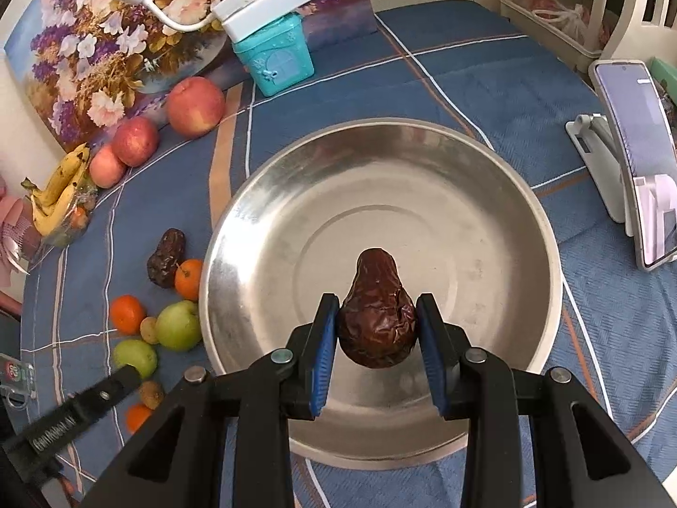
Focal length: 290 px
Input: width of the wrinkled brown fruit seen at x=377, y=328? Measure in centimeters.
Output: 2.8 cm
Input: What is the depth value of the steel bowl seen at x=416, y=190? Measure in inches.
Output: 8.3 in
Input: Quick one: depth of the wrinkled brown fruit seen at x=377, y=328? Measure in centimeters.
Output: 9.7 cm
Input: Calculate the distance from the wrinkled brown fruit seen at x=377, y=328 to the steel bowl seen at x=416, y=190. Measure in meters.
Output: 0.134 m
